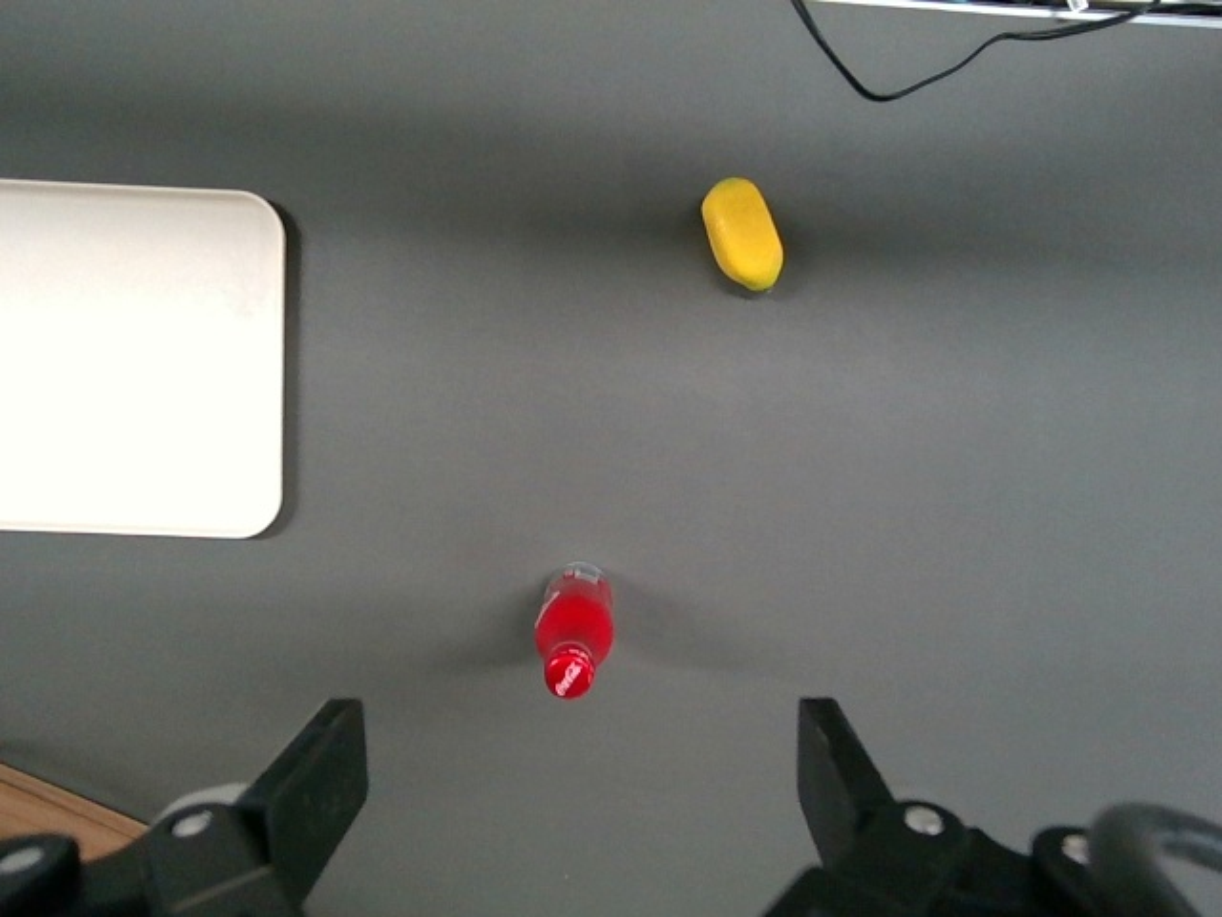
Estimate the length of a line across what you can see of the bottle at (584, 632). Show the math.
Actual size ≈ 5.2 cm
Endpoints: (533, 632), (613, 632)
Apparent size = 613 − 533 = 80 px
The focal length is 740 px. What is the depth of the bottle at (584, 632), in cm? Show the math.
Depth = focal length × actual size / apparent size = 740 × 5.2 / 80 = 48.1 cm
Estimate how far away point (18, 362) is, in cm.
56.5
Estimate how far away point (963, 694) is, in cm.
60.9
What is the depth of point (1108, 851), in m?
0.087
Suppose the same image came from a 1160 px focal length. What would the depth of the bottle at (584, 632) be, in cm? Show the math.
Depth = focal length × actual size / apparent size = 1160 × 5.2 / 80 = 75.4 cm
